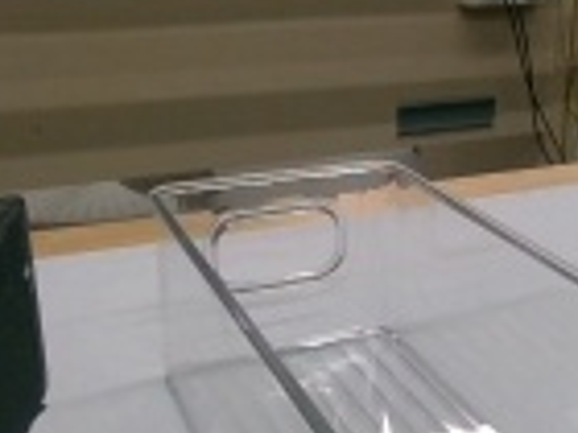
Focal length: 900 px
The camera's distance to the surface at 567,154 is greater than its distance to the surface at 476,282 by 1.52 meters.
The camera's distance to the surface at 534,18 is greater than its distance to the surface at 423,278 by 1.35 meters.
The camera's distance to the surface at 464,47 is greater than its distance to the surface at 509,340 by 1.39 meters.
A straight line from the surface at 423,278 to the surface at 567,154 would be 1.58 meters long.
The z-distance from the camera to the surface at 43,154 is 1.50 meters.
